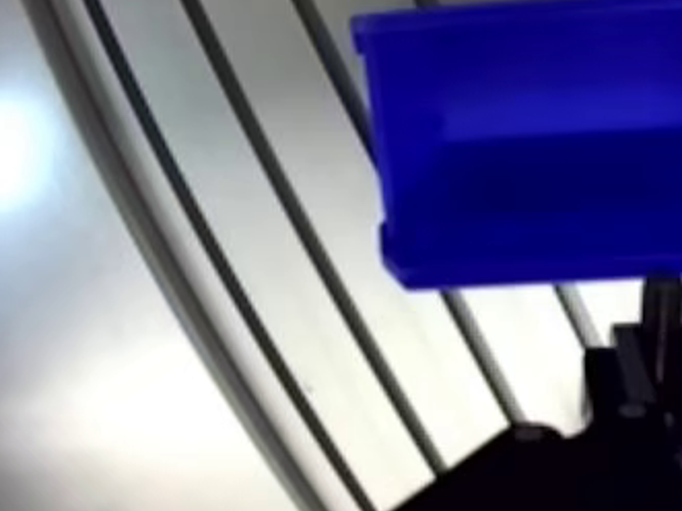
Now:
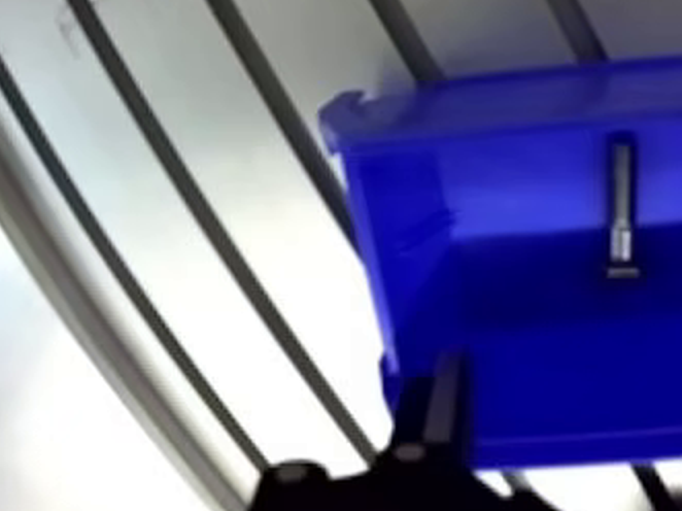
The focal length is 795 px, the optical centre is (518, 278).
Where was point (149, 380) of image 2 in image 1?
[180, 270]
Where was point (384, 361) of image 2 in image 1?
[383, 226]
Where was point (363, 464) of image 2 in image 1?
[356, 351]
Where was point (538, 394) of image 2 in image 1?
[504, 244]
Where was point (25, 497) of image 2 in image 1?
[48, 389]
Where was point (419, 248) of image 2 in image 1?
[418, 140]
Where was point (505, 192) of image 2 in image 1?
[487, 105]
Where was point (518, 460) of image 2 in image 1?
[485, 285]
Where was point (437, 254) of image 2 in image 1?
[432, 151]
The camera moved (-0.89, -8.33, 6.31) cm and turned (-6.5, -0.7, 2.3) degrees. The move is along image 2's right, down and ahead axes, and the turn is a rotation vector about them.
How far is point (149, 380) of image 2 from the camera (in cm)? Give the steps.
Same point in image 1: (180, 270)
Lens distortion: too large to triangulate
Estimated depth ~ 31.3 cm
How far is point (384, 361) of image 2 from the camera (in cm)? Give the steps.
Same point in image 1: (383, 226)
Lens distortion: small
With the camera's turn undone = (383, 226) rotated by (6.5, 0.7, -2.3) degrees = (387, 140)
Disparity in y = 140 - 361 = -221 px
Pixels from centre = 140 - 278 = -138 px
Depth = (focal length * move down - pixels from centre * move ahead) / disparity = (795 * (-8.33) - (-138) * 6.31) / (-221) = (-6622.35 - (-870.78)) / (-221) = -5751.57 / (-221) = 26.0 cm
